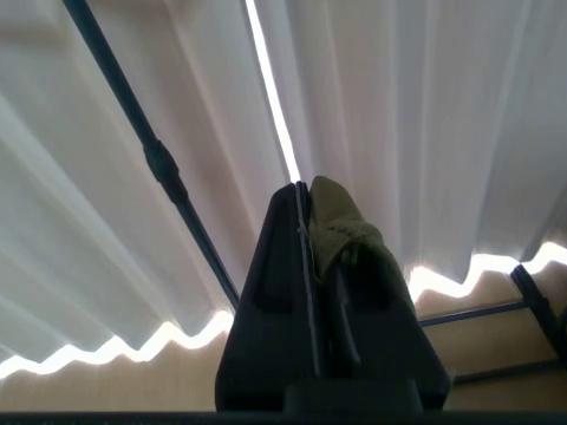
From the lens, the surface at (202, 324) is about 1222 millimeters away.
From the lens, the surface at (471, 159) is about 810 millimeters away.
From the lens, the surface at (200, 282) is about 1081 millimeters away.
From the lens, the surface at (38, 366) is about 1293 millimeters away.
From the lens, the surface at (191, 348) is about 1237 millimeters away.
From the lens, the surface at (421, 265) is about 1133 millimeters away.
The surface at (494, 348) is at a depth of 1047 millimeters.
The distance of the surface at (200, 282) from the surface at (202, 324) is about 212 millimeters.
